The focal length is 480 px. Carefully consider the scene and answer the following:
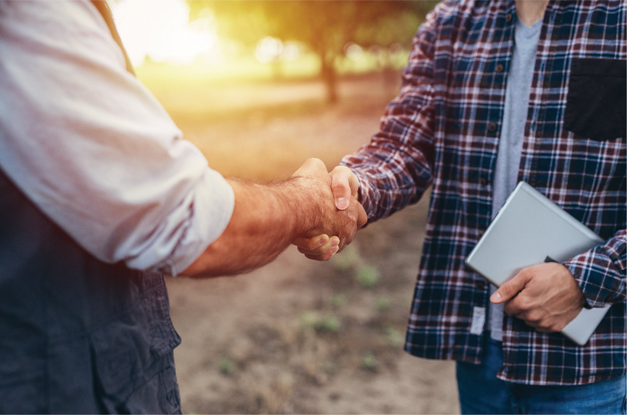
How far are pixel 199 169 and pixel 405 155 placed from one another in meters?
1.23

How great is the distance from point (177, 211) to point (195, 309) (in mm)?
4258

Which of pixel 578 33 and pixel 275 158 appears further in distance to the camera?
pixel 275 158

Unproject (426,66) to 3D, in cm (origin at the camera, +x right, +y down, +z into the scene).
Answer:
(47, -60, 203)

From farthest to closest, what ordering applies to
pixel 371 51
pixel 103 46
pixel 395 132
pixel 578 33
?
pixel 371 51 → pixel 395 132 → pixel 578 33 → pixel 103 46

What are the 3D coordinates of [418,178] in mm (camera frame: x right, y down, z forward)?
(457, -125, 2094)

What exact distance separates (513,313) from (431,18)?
126cm

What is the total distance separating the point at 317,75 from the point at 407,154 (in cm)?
2879

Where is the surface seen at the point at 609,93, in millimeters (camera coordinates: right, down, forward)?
(1060, -406, 1719)

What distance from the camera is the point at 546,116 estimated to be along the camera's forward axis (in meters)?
1.76

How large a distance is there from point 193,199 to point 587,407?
1.62 meters

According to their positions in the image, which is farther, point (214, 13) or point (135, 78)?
point (214, 13)

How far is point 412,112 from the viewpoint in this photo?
81.3 inches

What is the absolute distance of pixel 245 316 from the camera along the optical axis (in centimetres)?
481

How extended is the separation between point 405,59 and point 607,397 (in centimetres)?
3293

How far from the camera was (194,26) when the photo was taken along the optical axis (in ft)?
50.2

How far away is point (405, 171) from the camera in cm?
206

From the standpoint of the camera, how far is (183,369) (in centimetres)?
400

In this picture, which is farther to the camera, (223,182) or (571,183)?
(571,183)

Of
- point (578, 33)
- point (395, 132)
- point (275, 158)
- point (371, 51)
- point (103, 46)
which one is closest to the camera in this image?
point (103, 46)

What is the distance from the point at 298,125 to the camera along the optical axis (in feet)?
48.8

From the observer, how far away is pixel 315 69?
32.0m

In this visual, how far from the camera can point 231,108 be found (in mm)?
18266
